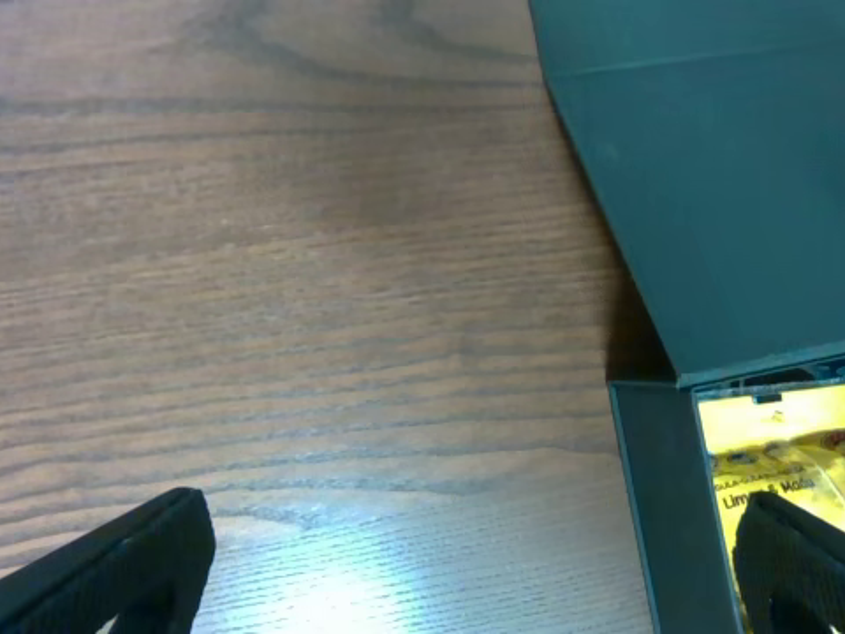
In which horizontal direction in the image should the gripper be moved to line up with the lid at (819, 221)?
Right.

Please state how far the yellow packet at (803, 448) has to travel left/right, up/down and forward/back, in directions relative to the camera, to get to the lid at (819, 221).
0.011 m right, 0.101 m up, 0.006 m forward.

